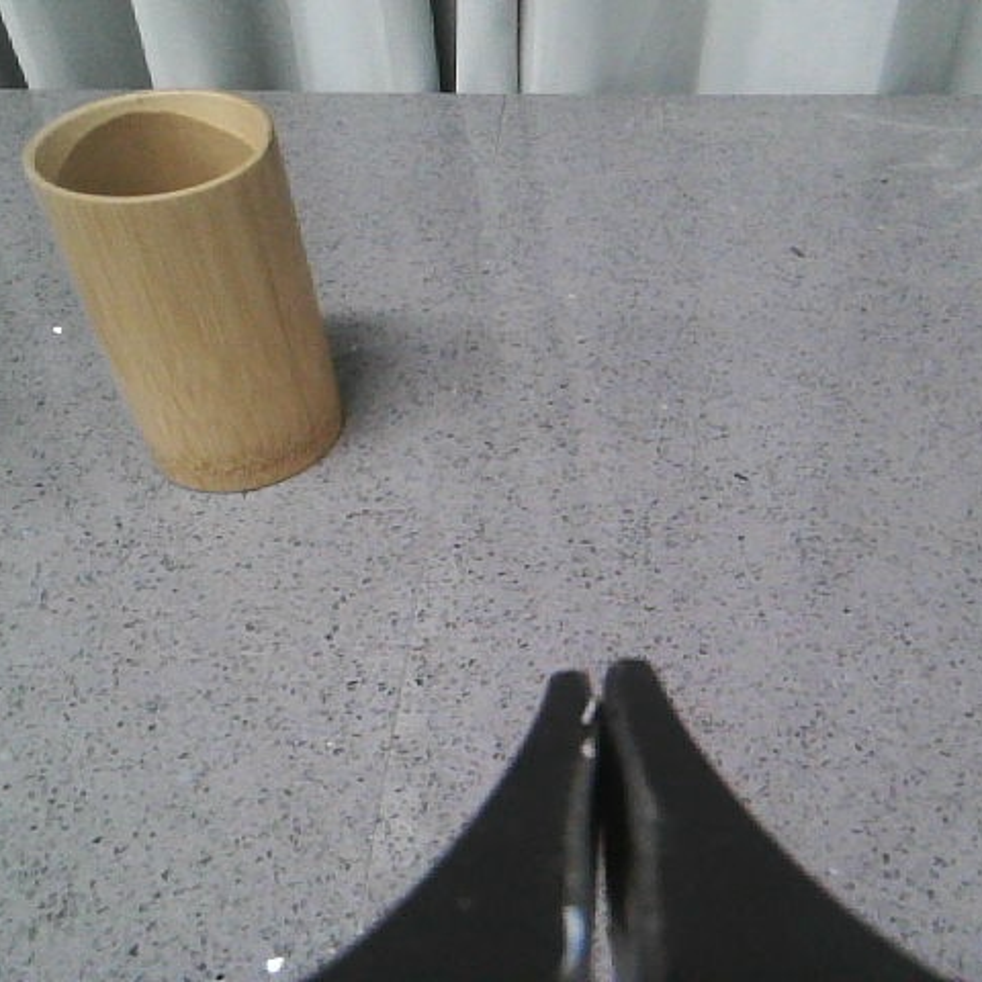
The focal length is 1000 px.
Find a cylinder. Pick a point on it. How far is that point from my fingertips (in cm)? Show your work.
Where the fingertips would meet: pixel (621, 743), depth ≈ 11.7 cm
Cylinder: pixel (189, 168), depth ≈ 37.9 cm
Forward = object depth - fingertip depth = 37.9 - 11.7 = 26.2 cm
Right of the fingertips ≈ -15.4 cm
Down from the fingertips ≈ -14.3 cm
Total distance = √(forward² + right² + down²) = √(26.2² + (-15.4)² + (-14.3)²) = 33.6 cm
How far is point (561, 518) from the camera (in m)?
0.39
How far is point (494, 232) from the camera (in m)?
0.54
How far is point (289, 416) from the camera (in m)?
0.39
